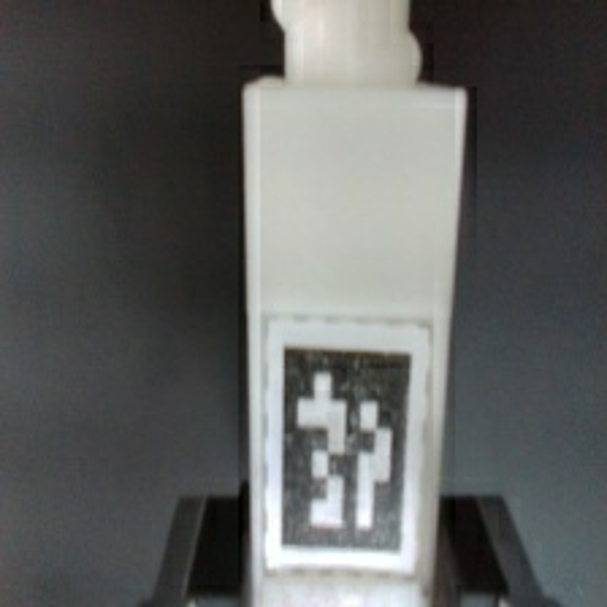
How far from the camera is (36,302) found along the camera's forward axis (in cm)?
9.4

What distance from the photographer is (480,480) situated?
10.7 centimetres

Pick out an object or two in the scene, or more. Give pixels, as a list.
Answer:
- leg (353, 272)

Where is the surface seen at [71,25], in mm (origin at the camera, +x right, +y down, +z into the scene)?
(-47, -30, 85)

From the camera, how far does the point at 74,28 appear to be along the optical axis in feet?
0.280

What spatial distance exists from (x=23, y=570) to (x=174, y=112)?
0.075m

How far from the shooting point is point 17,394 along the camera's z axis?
0.097m

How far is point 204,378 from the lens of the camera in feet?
0.325

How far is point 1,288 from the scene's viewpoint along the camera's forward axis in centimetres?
9.3

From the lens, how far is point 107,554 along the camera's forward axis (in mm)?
105

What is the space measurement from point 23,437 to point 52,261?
0.085 ft

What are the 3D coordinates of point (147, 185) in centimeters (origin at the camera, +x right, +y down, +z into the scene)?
(-3.4, -1.4, 9.1)

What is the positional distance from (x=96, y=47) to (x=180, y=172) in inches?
0.82

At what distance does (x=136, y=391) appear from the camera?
0.324 ft

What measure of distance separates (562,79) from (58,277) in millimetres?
111
